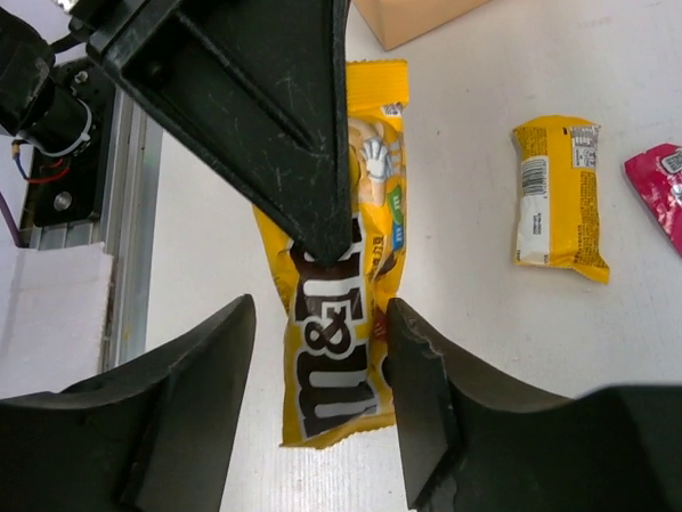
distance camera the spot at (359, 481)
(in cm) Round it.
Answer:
Measured from the camera, the spot at (359, 481) is 31 centimeters away.
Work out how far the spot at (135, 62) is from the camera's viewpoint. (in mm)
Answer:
Along the camera's viewing axis, the spot at (135, 62) is 109 millimeters out.
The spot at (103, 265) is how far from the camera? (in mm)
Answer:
In camera coordinates, the spot at (103, 265) has a depth of 410 millimeters.
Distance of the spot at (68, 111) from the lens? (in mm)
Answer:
From the lens, the spot at (68, 111) is about 421 millimeters away.
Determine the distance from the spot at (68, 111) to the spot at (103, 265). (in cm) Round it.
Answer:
The vector from the spot at (68, 111) to the spot at (103, 265) has a length of 15 centimeters.
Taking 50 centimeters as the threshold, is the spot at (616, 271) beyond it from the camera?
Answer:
No.
